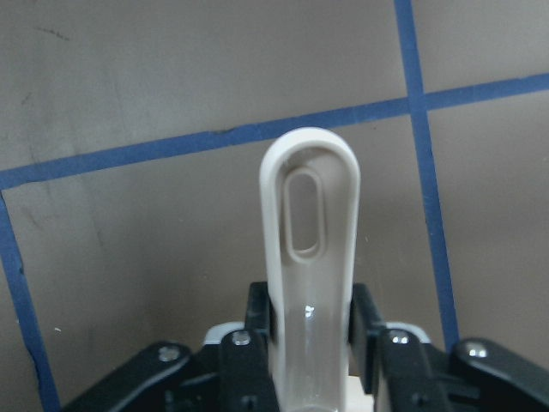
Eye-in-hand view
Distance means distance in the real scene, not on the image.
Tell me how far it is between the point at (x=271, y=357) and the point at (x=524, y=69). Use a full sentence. The straight-line distance between the point at (x=271, y=357) and the point at (x=524, y=69) is 0.214m.
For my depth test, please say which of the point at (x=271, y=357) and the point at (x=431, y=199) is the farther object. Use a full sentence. Looking at the point at (x=271, y=357) and the point at (x=431, y=199), the one further back is the point at (x=431, y=199).
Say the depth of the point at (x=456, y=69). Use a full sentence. The point at (x=456, y=69) sits 0.228m from the camera.
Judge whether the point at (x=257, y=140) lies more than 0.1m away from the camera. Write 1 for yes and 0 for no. 1
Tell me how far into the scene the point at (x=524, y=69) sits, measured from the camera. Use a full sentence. Measured from the camera, the point at (x=524, y=69) is 0.231m away.
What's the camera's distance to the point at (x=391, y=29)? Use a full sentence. The distance between the camera and the point at (x=391, y=29) comes out to 0.223m.
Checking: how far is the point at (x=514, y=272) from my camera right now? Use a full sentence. The point at (x=514, y=272) lies at roughly 0.242m from the camera.
